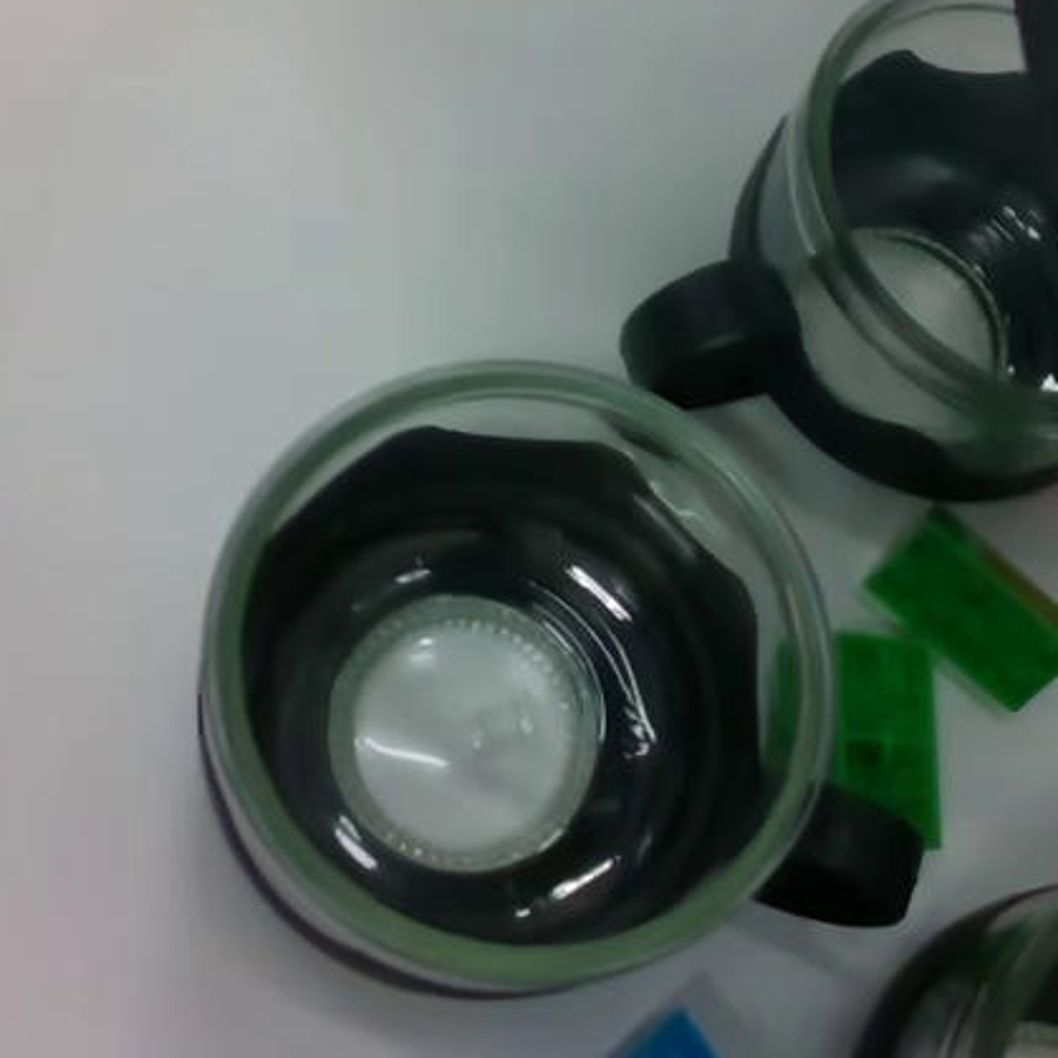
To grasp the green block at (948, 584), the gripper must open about 0.018 meters.
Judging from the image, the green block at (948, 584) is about 0.032 meters long.
